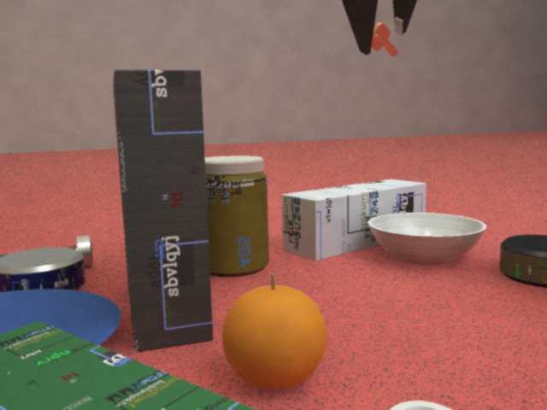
From the lens, the can @ x=42, y=269 is about 48.0 centimetres away.
The distance between the lens and the bowl @ x=426, y=245 is 54.2 centimetres.
The camera is separated from the surface at x=314, y=322 by 31.0 centimetres.
The jar @ x=237, y=215 lies at roughly 53.3 centimetres from the camera.
The depth at the box @ x=164, y=206 is 36.6 centimetres.
Of the surface at x=520, y=374 and the surface at x=55, y=377, the camera is closer to the surface at x=55, y=377.
In terms of distance to the camera, between the surface at x=37, y=377 and the surface at x=399, y=296 the larger belongs to the surface at x=399, y=296.
Between the surface at x=320, y=222 and the surface at x=42, y=317, the greater distance from the camera belongs to the surface at x=320, y=222.
